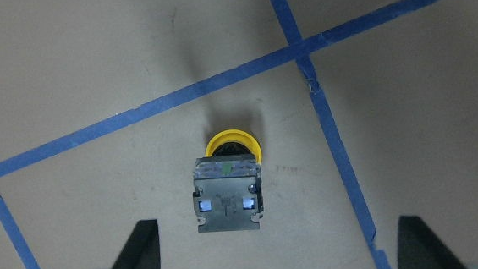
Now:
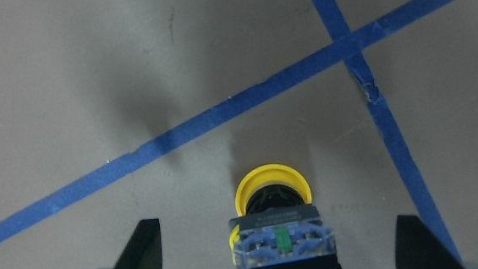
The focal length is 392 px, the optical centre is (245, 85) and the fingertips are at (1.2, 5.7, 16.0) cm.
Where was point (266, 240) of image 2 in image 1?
[215, 168]
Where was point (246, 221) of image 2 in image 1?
[206, 158]
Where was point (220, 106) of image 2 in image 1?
[202, 82]
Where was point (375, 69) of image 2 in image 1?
[317, 69]
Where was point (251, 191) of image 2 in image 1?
[217, 146]
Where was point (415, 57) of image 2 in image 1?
[348, 63]
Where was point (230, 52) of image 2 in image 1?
[213, 44]
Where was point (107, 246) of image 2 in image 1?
[108, 176]
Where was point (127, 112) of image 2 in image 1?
[134, 79]
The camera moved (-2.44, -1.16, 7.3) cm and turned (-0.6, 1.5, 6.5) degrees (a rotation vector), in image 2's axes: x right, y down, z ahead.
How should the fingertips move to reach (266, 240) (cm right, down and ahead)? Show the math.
Match in image 1: (215, 168)
Lens distortion: small
With the camera's turn undone = (215, 168) rotated by (0.6, -1.5, -6.5) degrees = (214, 167)
Parallax in y = 167 - 240 = -73 px
Pixels from centre = 167 - 85 = 82 px
Depth = (focal length · move down - pixels from centre · move ahead) / parallax = (392 · (-1.16) - 82 · 7.3) / (-73) = (-454.72 - 598.6) / (-73) = -1053.32 / (-73) = 14.4 cm
Right of the camera = (x - centre x) · depth / focal length = (266 - 245) · 14.4 / 392 = 0.8 cm
Down from the camera = (y - centre y) · depth / focal length = (240 - 85) · 14.4 / 392 = 5.7 cm
From the fingertips = (right, down, depth) - fingertips = (0.8, 5.7, 14.4) - (1.2, 5.7, 16.0) = (-0.4, 0.0, -1.6) cm
Between the fingers? yes
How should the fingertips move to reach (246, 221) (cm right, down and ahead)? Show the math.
Match in image 1: (206, 158)
Lens distortion: small
With the camera's turn undone = (206, 158) rotated by (0.6, -1.5, -6.5) degrees = (204, 158)
Parallax in y = 158 - 221 = -63 px
Pixels from centre = 158 - 85 = 73 px
Depth = (focal length · move down - pixels from centre · move ahead) / parallax = (392 · (-1.16) - 73 · 7.3) / (-63) = (-454.72 - 532.9) / (-63) = -987.62 / (-63) = 15.7 cm
Right of the camera = (x - centre x) · depth / focal length = (246 - 245) · 15.7 / 392 = 0.0 cm
Down from the camera = (y - centre y) · depth / focal length = (221 - 85) · 15.7 / 392 = 5.4 cm
From the fingertips = (right, down, depth) - fingertips = (0.0, 5.4, 15.7) - (1.2, 5.7, 16.0) = (-1.2, -0.3, -0.3) cm
Between the fingers? yes
